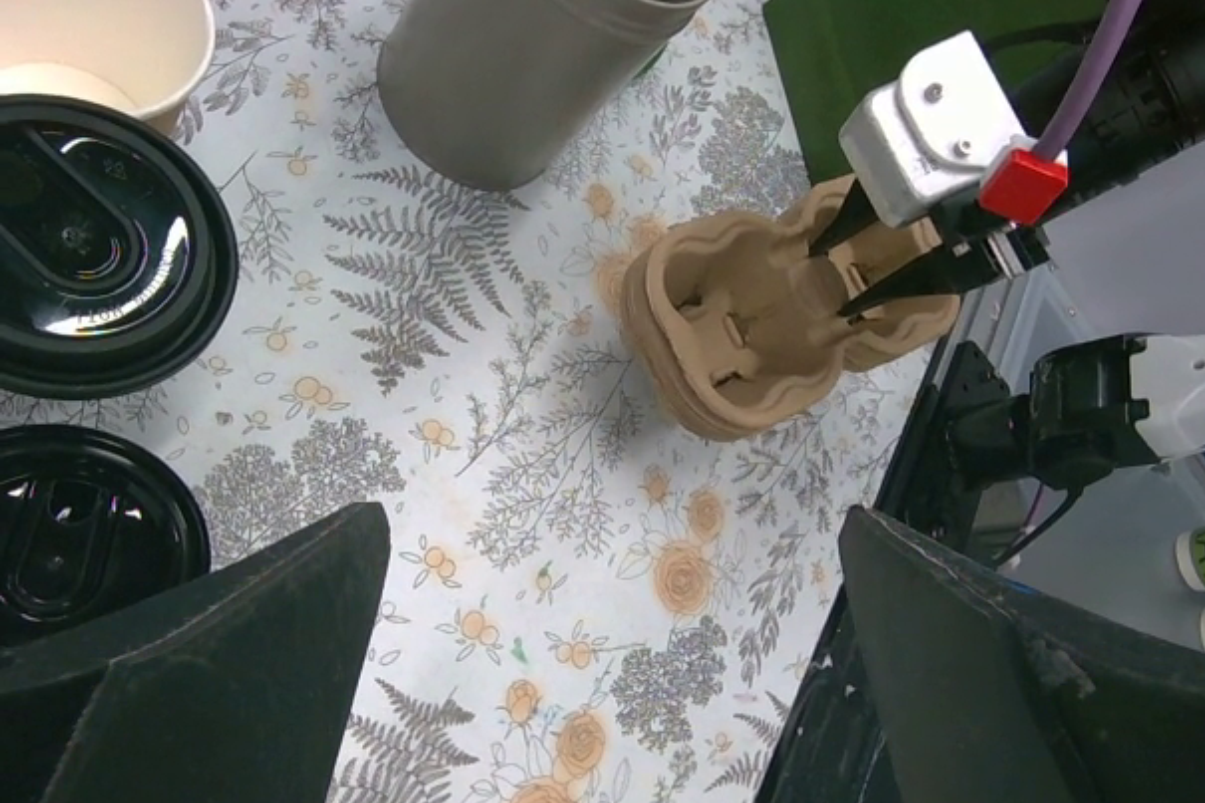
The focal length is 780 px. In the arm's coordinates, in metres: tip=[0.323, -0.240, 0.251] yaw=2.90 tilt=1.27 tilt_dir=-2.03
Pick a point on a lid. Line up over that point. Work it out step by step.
Lid: at (116, 234)
Spot straight below the gripper: (318, 613)
Offset right in the image ≈ -0.094 m
Offset up in the image ≈ 0.094 m
Image right, in the arm's axes = (cos(yaw), sin(yaw)) = (cos(2.90), sin(2.90)) = (-0.971, 0.239)
Image up, in the arm's axes = (-sin(yaw), cos(yaw)) = (-0.239, -0.971)
Move = offset right * image right + offset up * image up = -0.094 * (-0.971, 0.239) + 0.094 * (-0.239, -0.971) = (0.069, -0.114) m
Target = tip + move = (0.323, -0.240) + (0.069, -0.114) = (0.392, -0.354) m
Length of the move = sqrt(0.069^2 + (-0.114)^2) = 0.133 m
Already lined up (within 0.02 m)? 0.133 >= 0.02, so no
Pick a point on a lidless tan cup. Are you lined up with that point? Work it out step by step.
Lidless tan cup: at (104, 22)
Spot straight below the gripper: (318, 613)
Offset right in the image ≈ -0.116 m
Offset up in the image ≈ 0.199 m
Image right, in the arm's axes = (cos(yaw), sin(yaw)) = (cos(2.90), sin(2.90)) = (-0.971, 0.239)
Image up, in the arm's axes = (-sin(yaw), cos(yaw)) = (-0.239, -0.971)
Move = offset right * image right + offset up * image up = -0.116 * (-0.971, 0.239) + 0.199 * (-0.239, -0.971) = (0.065, -0.221) m
Target = tip + move = (0.323, -0.240) + (0.065, -0.221) = (0.388, -0.461) m
Length of the move = sqrt(0.065^2 + (-0.221)^2) = 0.230 m
Lined up (within 0.02 m)? 0.230 >= 0.02, so no
